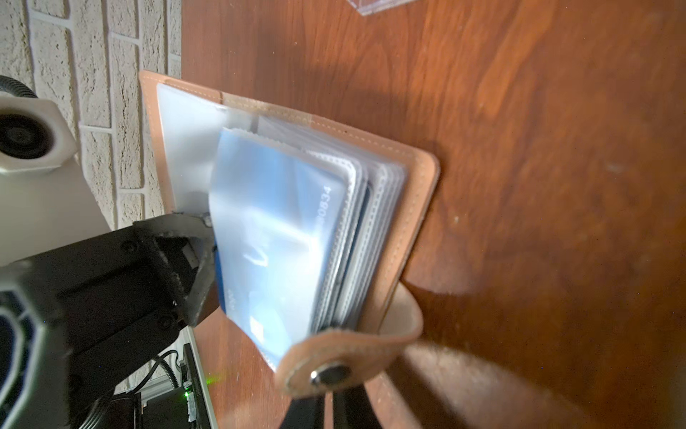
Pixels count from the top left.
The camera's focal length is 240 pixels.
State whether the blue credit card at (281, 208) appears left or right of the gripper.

Left

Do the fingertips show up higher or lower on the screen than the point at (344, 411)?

Higher

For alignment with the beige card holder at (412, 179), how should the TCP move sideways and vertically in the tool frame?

Right 2.4 cm, up 6.3 cm

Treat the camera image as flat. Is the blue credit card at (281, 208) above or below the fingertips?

Above

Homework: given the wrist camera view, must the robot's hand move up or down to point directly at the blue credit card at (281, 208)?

Up

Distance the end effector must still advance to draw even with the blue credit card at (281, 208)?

Approx. 1.0 cm

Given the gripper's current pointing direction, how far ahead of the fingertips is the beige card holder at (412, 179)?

Approx. 0.8 cm

